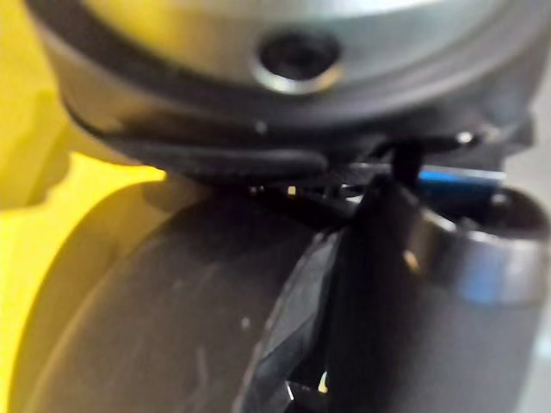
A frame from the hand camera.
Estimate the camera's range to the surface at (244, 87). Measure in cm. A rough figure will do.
approx. 5 cm
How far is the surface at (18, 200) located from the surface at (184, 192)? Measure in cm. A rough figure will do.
approx. 4 cm
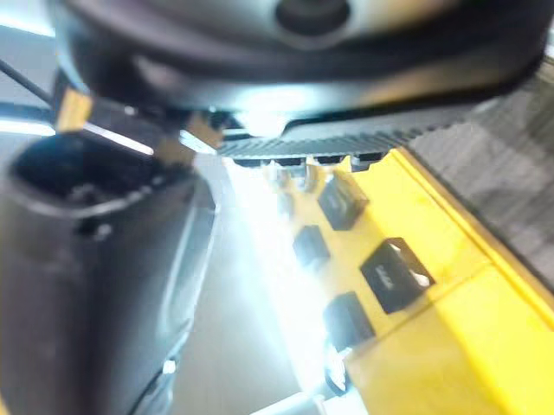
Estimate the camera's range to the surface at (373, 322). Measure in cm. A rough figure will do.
approx. 54 cm
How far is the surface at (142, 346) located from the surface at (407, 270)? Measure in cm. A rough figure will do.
approx. 50 cm
